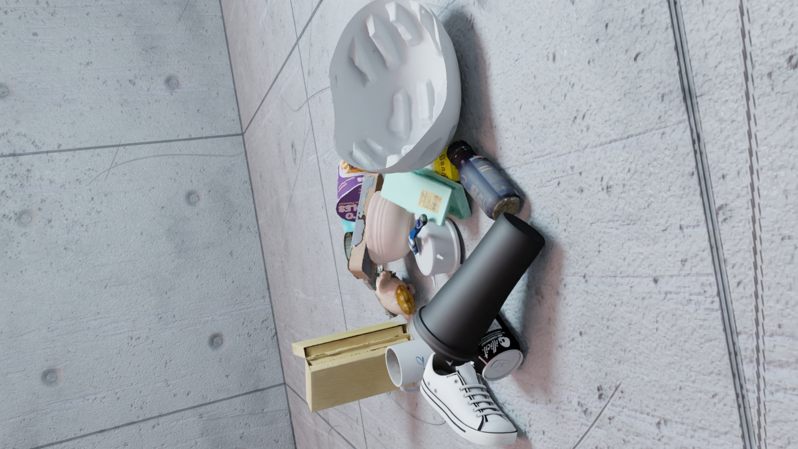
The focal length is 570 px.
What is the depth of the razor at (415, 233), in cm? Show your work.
Edge pixels: (423, 214), (412, 253)
Real size across the line of sight ≈ 7.1 cm
Apparent size = √((423 − 412)² + (253 − 214)²) = 41 px
Distance from the camera = focal length × real size / apparent size = 570 × 7.1 / 41 = 98.7 cm
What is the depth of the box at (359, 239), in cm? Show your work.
Edge pixels: (375, 173), (370, 288)
Real size across the line of sight ≈ 24.1 cm
Apparent size = √((375 − 370)² + (288 − 173)²) = 115 px
Distance from the camera = focal length × real size / apparent size = 570 × 24.1 / 115 = 119.5 cm
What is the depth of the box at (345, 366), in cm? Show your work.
Edge pixels: (305, 367), (411, 338)
Real size across the line of sight ≈ 25.0 cm
Apparent size = √((411 − 305)² + (367 − 338)²) = 110 px
Distance from the camera = focal length × real size / apparent size = 570 × 25.0 / 110 = 129.5 cm
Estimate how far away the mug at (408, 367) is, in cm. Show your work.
Edge pixels: (409, 340), (409, 390)
Real size across the line of sight ≈ 10.4 cm
Apparent size = 390 − 340 = 50 px
Distance from the camera = focal length × real size / apparent size = 570 × 10.4 / 50 = 118.6 cm
